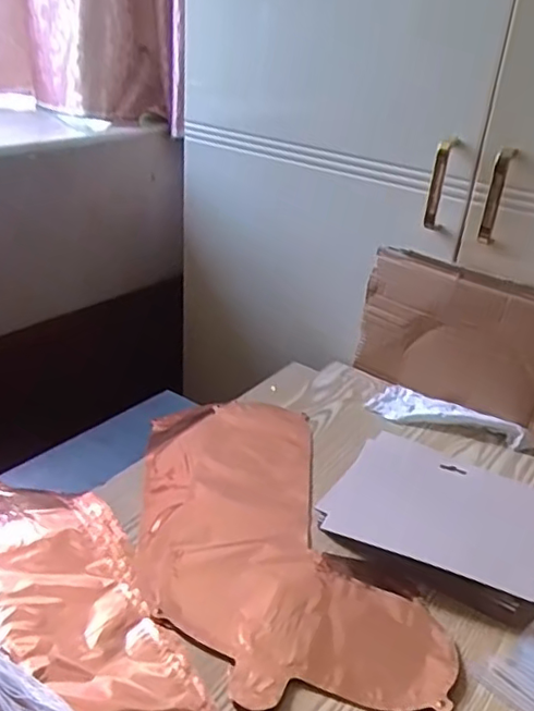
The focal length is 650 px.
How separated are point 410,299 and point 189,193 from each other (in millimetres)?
456

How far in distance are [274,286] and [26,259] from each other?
45.7 centimetres

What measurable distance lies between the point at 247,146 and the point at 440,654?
0.90 m

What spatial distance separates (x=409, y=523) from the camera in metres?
0.65

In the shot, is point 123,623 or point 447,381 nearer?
point 123,623

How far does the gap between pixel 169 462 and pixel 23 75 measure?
1.17 metres

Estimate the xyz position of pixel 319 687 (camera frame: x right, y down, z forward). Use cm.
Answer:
(4.1, 25.6, 48.7)

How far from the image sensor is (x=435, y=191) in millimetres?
794

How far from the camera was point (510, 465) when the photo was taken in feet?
2.56

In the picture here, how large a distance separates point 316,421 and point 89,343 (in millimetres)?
556

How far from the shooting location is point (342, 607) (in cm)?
55.7

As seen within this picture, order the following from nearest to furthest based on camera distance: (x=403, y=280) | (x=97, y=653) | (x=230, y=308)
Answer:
1. (x=97, y=653)
2. (x=403, y=280)
3. (x=230, y=308)

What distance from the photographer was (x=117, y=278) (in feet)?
4.39

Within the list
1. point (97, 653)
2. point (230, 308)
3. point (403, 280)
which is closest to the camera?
point (97, 653)

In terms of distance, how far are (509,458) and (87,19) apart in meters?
1.06

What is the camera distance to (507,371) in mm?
822

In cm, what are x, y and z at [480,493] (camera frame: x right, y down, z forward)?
(22.1, 14.5, 68.2)

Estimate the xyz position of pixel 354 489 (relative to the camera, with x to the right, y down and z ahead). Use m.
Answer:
(0.091, 0.140, 0.673)

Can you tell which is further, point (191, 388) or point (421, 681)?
point (191, 388)

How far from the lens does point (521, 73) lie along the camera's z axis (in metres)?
0.72

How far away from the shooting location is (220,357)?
1.29 meters

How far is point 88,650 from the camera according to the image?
1.632 feet

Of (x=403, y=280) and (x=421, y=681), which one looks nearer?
(x=421, y=681)
